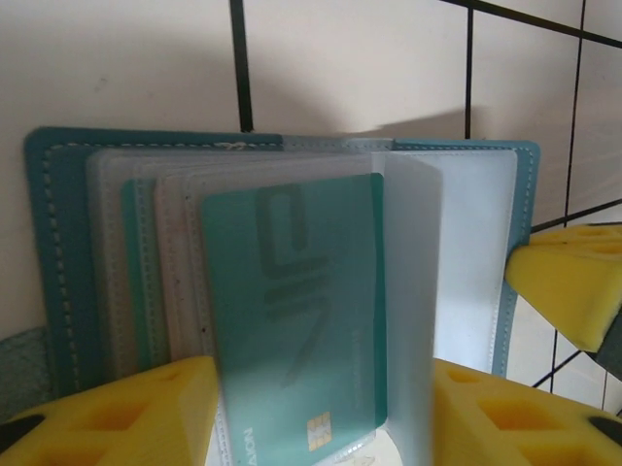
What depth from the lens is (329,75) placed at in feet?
0.375

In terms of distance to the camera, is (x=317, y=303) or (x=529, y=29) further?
(x=529, y=29)

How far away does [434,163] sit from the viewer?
0.417 feet

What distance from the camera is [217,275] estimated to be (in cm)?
8.9

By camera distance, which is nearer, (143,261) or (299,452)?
(143,261)

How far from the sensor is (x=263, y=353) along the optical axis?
0.098 m

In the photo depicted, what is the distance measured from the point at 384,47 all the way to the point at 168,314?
105mm

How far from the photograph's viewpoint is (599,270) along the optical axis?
0.398 feet

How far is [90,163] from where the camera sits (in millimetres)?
79

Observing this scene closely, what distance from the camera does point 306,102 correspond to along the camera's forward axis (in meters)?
0.111

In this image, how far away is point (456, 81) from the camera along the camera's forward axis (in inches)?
5.84

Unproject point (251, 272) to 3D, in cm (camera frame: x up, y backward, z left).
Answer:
(-0.9, -9.3, 1.4)

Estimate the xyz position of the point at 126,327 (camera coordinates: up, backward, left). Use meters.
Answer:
(-0.020, -0.084, 0.040)

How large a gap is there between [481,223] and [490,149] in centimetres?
2.7

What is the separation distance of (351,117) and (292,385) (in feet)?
0.269

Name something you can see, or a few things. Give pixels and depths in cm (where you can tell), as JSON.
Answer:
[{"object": "clear sleeve", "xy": [407, 291]}, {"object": "teal card", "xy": [292, 311], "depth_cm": 10.1}]

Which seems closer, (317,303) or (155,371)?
(155,371)

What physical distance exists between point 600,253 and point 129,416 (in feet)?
0.483
